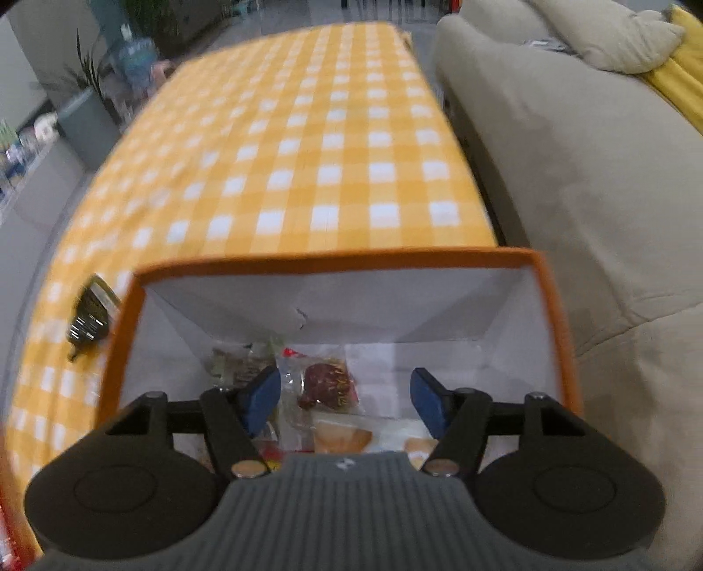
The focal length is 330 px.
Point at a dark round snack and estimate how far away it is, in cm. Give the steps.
Location: (325, 383)
Opposite edges: (303, 386), (350, 386)
Span in the image = 350 - 303 = 47 px
Physical span ≈ 2.9 cm
Depth = focal length · physical span / span in the image = 330 · 2.9 / 47 = 20.4 cm
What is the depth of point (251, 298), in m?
0.177
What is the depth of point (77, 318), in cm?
25.8
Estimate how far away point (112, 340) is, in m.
0.140
